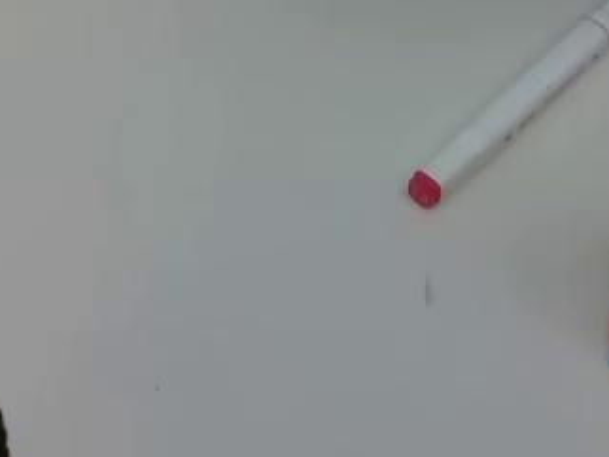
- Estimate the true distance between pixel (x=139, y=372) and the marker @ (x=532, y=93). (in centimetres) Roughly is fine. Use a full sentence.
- From pixel (x=139, y=372) to the marker @ (x=532, y=93) it is 19 centimeters.
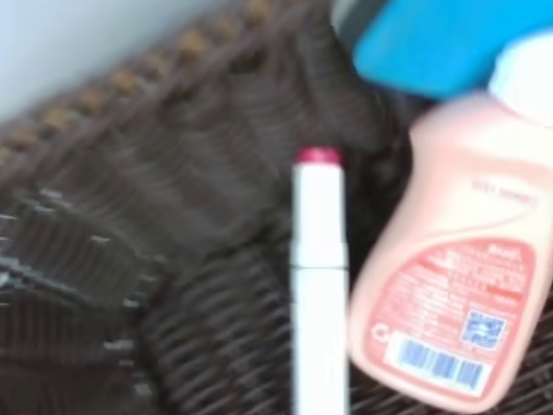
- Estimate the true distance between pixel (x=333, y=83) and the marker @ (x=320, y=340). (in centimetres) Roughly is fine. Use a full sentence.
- From pixel (x=333, y=83) to the marker @ (x=320, y=340) it is 8 centimeters.
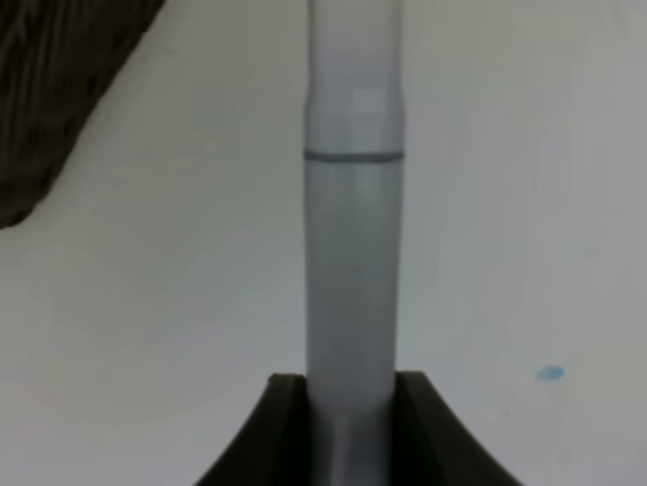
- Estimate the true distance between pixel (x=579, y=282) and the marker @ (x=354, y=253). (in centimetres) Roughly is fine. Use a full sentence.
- From pixel (x=579, y=282) to the marker @ (x=354, y=253) it is 19 centimeters.
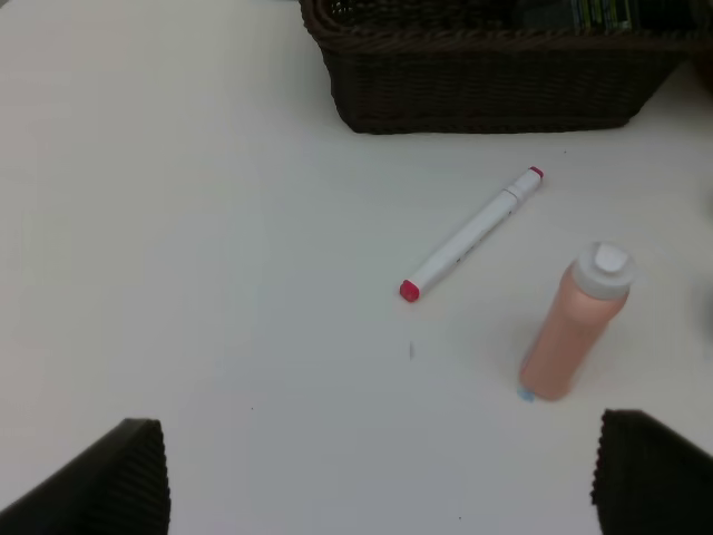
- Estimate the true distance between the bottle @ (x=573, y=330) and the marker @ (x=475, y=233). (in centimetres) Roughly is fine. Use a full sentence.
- From the bottle @ (x=573, y=330) to the marker @ (x=475, y=233) it is 13 centimeters.
